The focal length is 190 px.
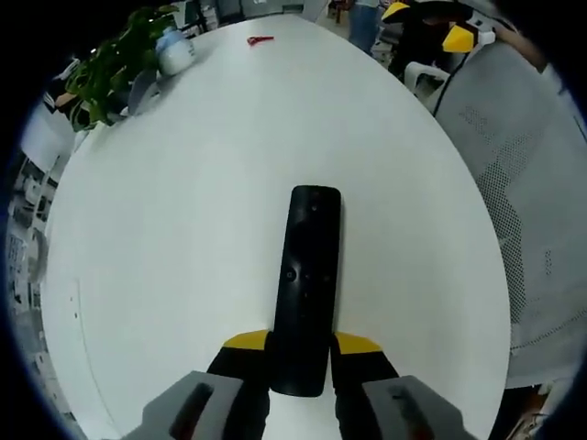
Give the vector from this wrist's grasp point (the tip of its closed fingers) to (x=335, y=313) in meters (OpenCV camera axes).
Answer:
(0.025, 0.004, 0.006)

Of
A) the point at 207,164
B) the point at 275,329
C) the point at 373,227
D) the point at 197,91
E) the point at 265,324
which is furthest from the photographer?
the point at 197,91

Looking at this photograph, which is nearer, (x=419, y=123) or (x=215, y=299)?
(x=215, y=299)

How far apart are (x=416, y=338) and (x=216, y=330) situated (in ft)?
0.517

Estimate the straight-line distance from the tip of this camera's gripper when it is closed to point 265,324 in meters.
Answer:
0.029

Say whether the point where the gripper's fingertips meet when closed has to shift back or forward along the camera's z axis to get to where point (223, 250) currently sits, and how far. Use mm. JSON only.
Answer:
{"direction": "forward", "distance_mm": 21}

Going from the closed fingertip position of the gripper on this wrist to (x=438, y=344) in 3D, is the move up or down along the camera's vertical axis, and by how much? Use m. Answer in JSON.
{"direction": "down", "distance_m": 0.042}

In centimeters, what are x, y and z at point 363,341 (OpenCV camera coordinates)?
(3.1, 5.6, 8.9)

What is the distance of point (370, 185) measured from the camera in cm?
16.0

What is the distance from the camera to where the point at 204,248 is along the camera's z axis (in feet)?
0.478

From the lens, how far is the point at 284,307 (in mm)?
112

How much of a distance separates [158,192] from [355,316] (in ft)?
0.745

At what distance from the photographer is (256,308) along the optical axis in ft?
0.432

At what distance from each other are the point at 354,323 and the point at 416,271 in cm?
6.5

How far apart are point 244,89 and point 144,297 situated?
0.295m

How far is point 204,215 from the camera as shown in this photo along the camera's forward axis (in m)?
0.154

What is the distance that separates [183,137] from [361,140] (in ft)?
0.705

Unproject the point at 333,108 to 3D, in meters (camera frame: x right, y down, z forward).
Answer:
(0.035, -0.152, 0.193)

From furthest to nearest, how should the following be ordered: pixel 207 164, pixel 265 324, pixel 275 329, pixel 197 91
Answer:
pixel 197 91 → pixel 207 164 → pixel 265 324 → pixel 275 329

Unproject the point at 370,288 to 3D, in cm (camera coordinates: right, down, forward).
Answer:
(4.9, 3.9, 13.4)

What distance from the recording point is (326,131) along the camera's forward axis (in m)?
0.180

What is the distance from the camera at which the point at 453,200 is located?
155 mm

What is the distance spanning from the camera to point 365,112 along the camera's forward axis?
19.2 centimetres

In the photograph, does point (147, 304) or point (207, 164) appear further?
point (207, 164)

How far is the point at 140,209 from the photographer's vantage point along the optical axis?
0.160 meters

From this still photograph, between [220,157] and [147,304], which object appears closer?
[147,304]

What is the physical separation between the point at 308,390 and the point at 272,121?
0.800ft
